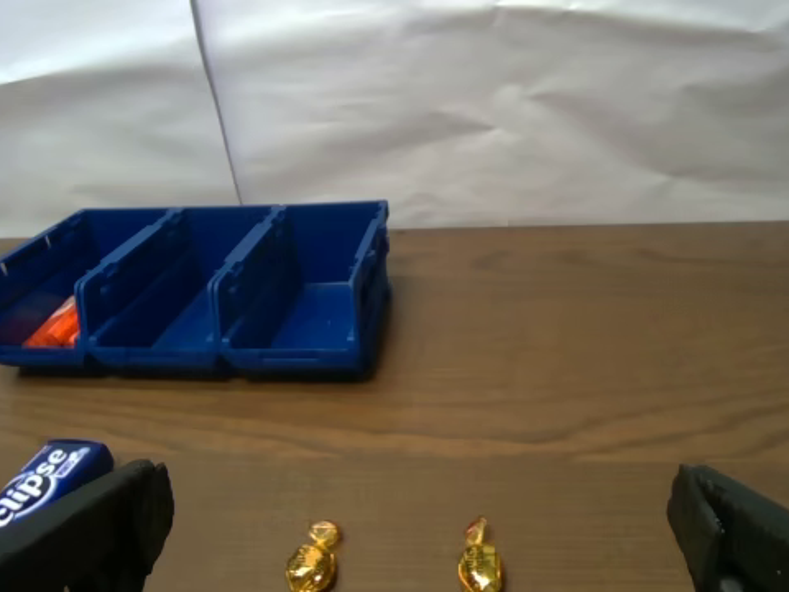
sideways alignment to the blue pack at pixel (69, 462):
20.3 cm to the left
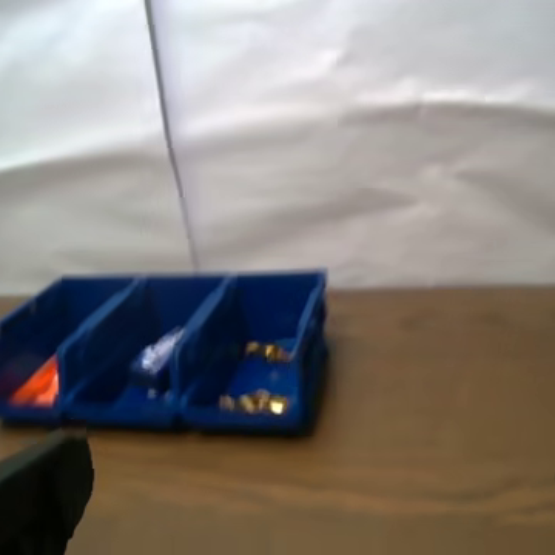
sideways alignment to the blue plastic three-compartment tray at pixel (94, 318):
21.3 cm to the left
